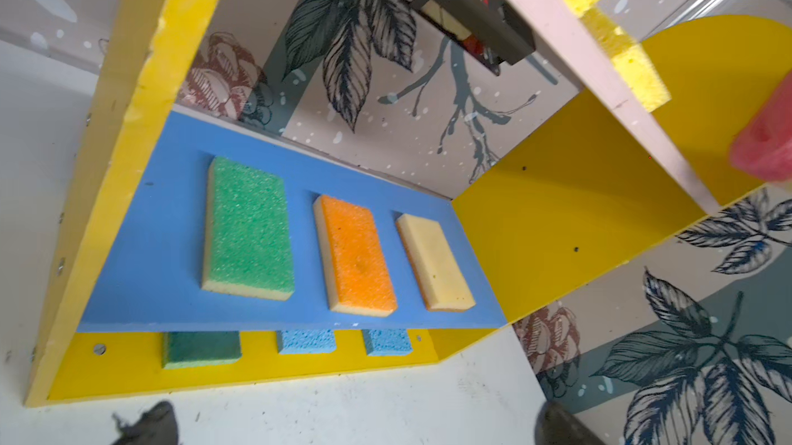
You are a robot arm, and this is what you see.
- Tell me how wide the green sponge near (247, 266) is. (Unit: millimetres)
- 70 millimetres
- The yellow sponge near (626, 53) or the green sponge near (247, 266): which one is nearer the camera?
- The yellow sponge
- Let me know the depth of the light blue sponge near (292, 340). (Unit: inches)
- 17 inches
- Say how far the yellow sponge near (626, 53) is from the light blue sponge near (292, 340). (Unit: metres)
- 0.39 metres
